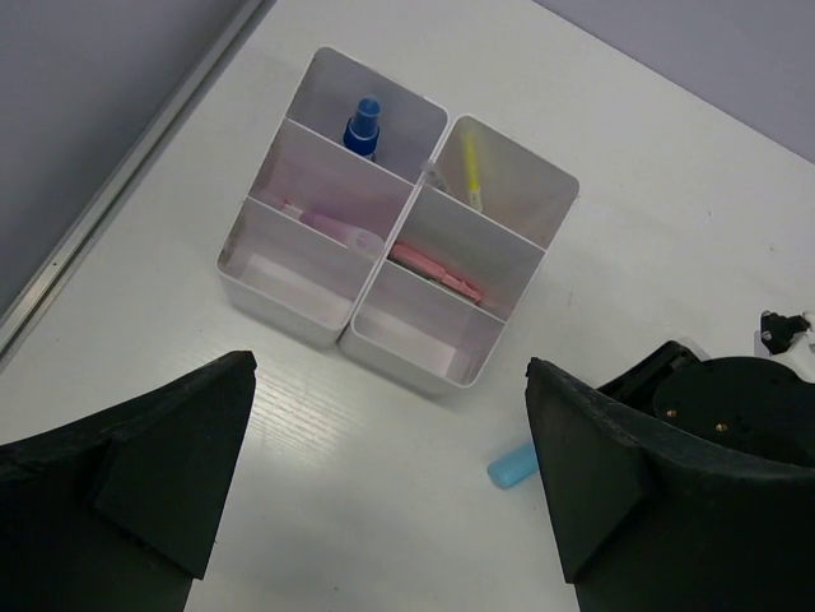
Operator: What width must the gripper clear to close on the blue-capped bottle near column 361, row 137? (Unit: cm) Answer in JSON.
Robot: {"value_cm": 2.1}
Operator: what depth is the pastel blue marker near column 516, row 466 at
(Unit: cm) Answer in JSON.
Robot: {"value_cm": 38.5}
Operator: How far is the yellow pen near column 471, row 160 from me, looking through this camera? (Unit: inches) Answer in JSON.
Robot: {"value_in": 13.2}
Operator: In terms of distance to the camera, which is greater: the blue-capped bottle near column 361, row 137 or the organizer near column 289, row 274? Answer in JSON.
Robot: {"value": "organizer"}
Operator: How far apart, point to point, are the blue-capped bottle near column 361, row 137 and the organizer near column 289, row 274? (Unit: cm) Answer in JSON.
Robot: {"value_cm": 12.9}
